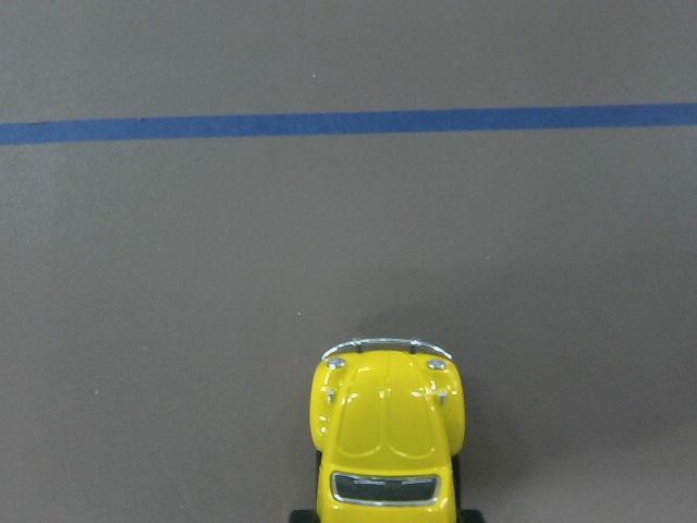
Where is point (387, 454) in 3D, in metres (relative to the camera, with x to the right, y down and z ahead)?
(0.010, 0.050, 0.132)

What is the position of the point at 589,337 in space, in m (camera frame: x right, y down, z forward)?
(0.090, 0.028, 0.189)

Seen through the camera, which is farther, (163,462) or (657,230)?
(657,230)

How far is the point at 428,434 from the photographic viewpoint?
13.4 centimetres

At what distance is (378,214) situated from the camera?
0.664 feet

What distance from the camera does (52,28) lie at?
0.228 meters

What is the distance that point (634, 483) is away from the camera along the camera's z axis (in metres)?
0.176

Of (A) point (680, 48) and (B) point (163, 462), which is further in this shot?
(A) point (680, 48)

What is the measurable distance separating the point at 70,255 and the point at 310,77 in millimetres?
123

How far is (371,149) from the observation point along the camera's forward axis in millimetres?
210

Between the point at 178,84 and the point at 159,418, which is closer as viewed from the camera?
the point at 159,418

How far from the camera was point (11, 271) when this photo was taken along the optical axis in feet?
0.649

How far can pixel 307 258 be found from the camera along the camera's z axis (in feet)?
0.649

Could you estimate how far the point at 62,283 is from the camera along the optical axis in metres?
0.196

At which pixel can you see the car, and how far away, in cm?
(386, 435), 13.4 cm

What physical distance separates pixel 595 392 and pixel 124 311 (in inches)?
7.01

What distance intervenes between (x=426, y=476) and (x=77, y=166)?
0.595 feet

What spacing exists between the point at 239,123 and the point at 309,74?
0.038 metres
